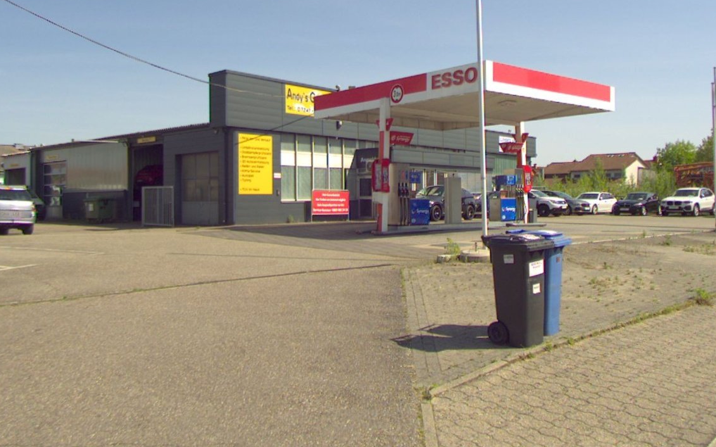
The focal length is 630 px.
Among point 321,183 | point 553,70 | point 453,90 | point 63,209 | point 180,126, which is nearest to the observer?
point 453,90

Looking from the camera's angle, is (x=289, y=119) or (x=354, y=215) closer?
(x=289, y=119)

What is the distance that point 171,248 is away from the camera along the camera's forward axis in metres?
14.4

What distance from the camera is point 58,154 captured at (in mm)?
36057

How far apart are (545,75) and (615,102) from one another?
4341 mm

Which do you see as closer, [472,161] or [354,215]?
[354,215]

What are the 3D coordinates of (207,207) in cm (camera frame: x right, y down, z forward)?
(-658, -67, 2707)

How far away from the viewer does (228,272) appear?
10.3 meters

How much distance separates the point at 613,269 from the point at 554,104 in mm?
13840

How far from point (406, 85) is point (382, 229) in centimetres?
445

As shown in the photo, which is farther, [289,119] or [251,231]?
[289,119]

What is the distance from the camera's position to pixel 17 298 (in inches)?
304

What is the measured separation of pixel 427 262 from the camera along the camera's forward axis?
11.4m

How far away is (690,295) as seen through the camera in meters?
7.96

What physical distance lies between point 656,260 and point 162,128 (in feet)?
74.3

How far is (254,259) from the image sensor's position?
1211cm

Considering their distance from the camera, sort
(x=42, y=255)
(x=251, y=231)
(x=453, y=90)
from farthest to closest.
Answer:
(x=251, y=231) → (x=453, y=90) → (x=42, y=255)

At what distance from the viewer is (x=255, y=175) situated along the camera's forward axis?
26.1 meters

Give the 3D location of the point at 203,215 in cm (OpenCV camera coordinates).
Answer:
(-680, -33, 2723)

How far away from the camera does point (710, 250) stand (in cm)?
1313

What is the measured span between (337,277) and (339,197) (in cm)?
2032

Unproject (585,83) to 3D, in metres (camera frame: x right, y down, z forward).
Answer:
(7.37, -4.38, 20.69)

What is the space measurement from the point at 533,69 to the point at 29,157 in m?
32.2
